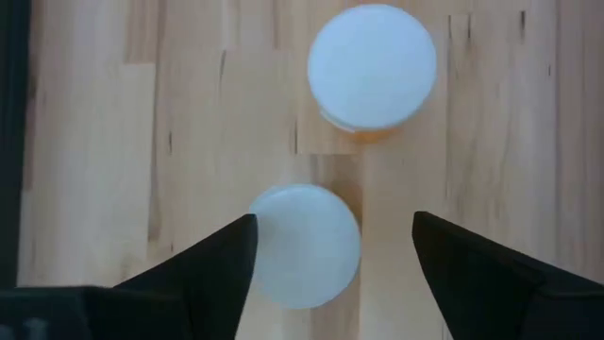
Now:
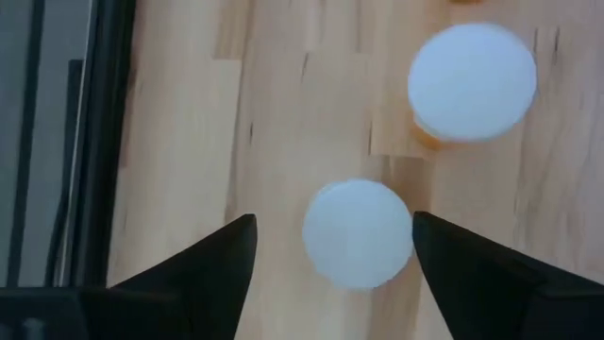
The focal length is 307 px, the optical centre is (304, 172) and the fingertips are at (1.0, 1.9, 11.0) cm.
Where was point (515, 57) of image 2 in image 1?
[414, 37]
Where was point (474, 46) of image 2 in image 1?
[371, 28]
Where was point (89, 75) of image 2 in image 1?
out of view
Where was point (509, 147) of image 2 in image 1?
[433, 136]
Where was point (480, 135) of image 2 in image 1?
[387, 122]
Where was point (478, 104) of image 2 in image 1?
[382, 89]
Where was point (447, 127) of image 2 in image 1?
[357, 116]
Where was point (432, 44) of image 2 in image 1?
[329, 29]
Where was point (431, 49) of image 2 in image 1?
[328, 34]
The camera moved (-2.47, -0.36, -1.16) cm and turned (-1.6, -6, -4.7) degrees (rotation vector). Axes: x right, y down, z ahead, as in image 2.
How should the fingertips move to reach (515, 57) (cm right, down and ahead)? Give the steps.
Match in image 1: (414, 37)
Lens distortion: small
With the camera's turn undone = (414, 37) rotated by (1.6, 6, 4.7) degrees = (465, 31)
Disparity in x = 465 - 515 = -50 px
Pixels from centre = 465 - 304 = 161 px
Depth = (focal length × move right - pixels from centre × move ahead) / disparity = (307 × (-2.47) - 161 × (-1.16)) / (-50) = (-758.29 - (-186.76)) / (-50) = -571.53 / (-50) = 11.4 cm
Right of the camera = (x - centre x) × depth / focal length = (515 - 304) × 11.4 / 307 = 7.8 cm
Down from the camera = (y - centre y) × depth / focal length = (57 - 172) × 11.4 / 307 = -4.3 cm
Offset = (right, down, depth) - fingertips = (7.8, -4.3, 11.4) - (1.0, 1.9, 11.0) = (6.8, -6.2, 0.4) cm
Between the fingers? no
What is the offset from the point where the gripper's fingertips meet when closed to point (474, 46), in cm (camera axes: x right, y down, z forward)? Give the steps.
Match in image 1: (371, 28)
Lens distortion: small
With the camera's turn undone = (371, 28) rotated by (1.6, 6, 4.7) degrees = (419, 20)
Disparity in x = 419 - 474 = -55 px
Pixels from centre = 419 - 304 = 115 px
Depth = (focal length × move right - pixels from centre × move ahead) / disparity = (307 × (-2.47) - 115 × (-1.16)) / (-55) = (-758.29 - (-133.4)) / (-55) = -624.89 / (-55) = 11.4 cm
Right of the camera = (x - centre x) × depth / focal length = (474 - 304) × 11.4 / 307 = 6.3 cm
Down from the camera = (y - centre y) × depth / focal length = (46 - 172) × 11.4 / 307 = -4.7 cm
Offset = (right, down, depth) - fingertips = (6.3, -4.7, 11.4) - (1.0, 1.9, 11.0) = (5.3, -6.6, 0.4) cm
Between the fingers? no
